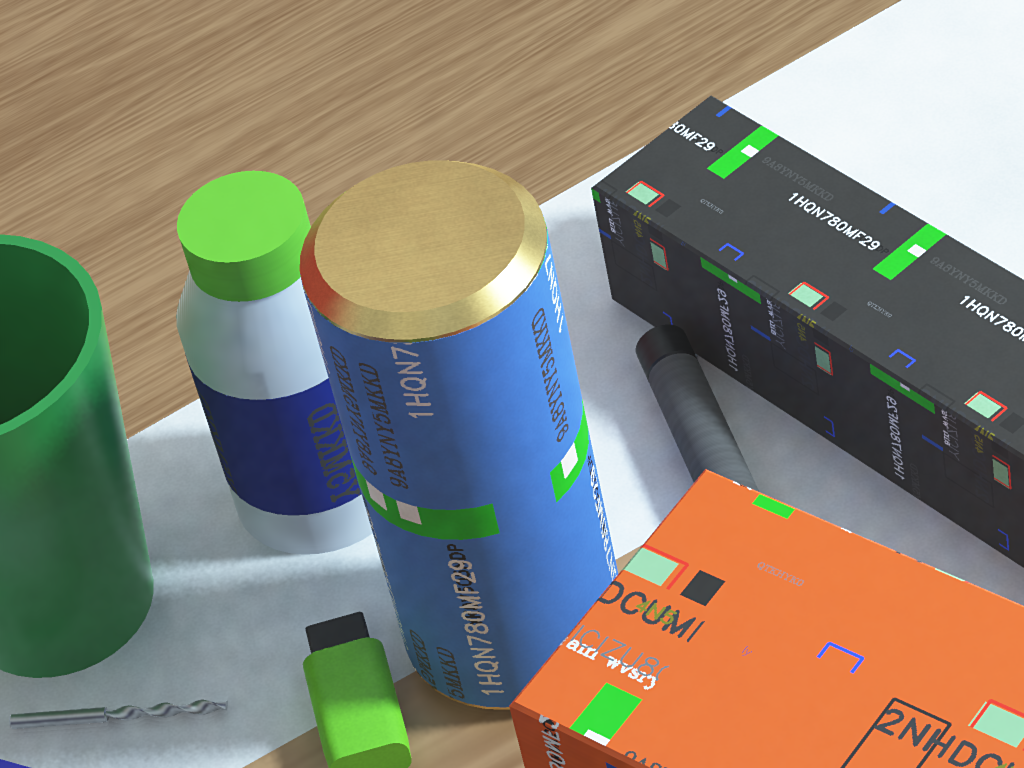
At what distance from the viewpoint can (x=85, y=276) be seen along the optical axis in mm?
782

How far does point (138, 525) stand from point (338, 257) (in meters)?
0.132

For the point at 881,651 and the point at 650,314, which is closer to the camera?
the point at 881,651

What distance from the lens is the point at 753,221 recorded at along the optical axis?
83.6cm

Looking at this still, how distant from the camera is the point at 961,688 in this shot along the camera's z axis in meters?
0.568

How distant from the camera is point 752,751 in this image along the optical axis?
1.855 ft

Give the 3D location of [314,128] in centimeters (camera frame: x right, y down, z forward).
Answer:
(-12.2, -15.8, 209.9)

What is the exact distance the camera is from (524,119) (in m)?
2.075

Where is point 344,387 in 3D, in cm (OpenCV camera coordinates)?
(-3.6, 0.1, 72.5)

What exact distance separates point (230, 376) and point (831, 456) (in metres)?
0.151

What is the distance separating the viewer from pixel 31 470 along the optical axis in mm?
765

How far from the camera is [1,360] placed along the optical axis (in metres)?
0.818

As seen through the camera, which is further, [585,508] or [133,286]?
[133,286]

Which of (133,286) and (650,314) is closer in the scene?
(650,314)

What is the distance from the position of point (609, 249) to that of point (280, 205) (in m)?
0.113

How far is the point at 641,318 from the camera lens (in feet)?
2.880

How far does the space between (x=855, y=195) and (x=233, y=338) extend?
16.0 cm
